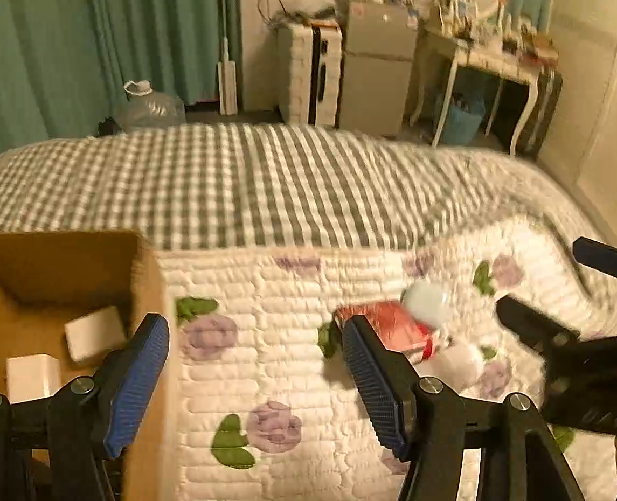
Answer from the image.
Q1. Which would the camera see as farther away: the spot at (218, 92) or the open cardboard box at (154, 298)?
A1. The spot at (218, 92)

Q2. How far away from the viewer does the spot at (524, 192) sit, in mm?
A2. 439 mm

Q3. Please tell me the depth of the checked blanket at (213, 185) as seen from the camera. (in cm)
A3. 35.3 cm

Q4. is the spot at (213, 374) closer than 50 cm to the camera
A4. Yep

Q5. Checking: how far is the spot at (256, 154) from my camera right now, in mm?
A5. 394 mm

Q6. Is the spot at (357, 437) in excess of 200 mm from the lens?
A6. Yep

